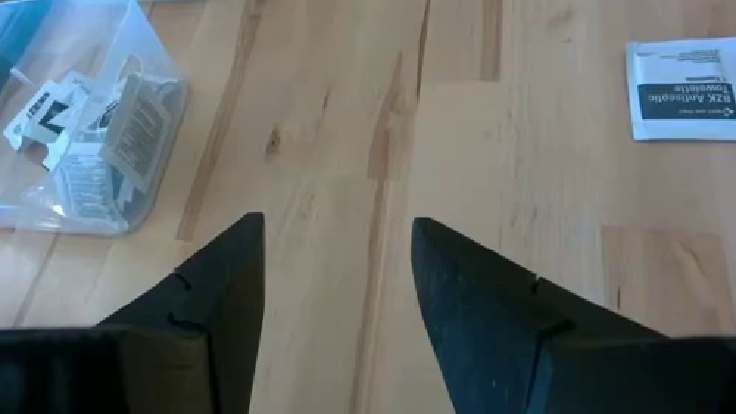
The in-plane displacement between the gripper axis and the white packet @ (689, 75) amounts to 18 cm right and 1 cm up.
The white packet @ (689, 75) lies ahead of the gripper tips, along the gripper axis, by 13 cm.
